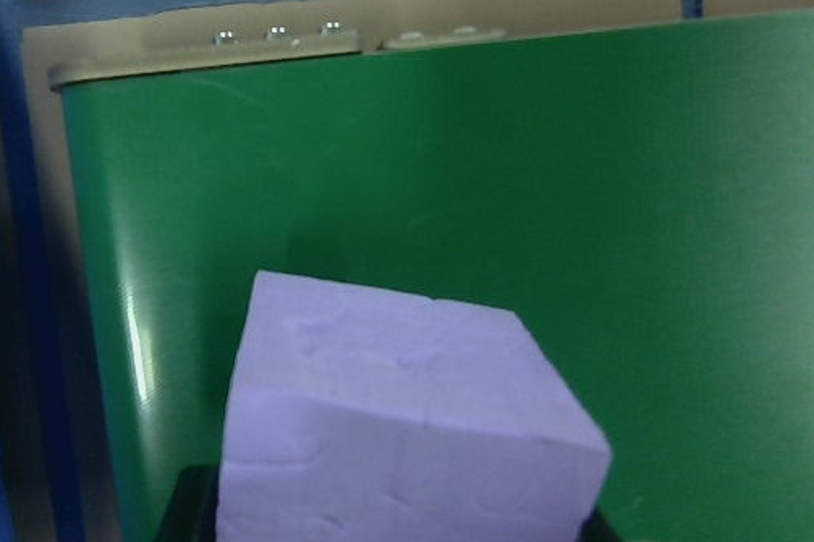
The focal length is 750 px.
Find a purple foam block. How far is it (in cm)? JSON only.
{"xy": [413, 465], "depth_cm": 12.6}
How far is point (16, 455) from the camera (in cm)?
26.2
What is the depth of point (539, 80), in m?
0.196
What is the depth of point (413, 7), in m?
0.261
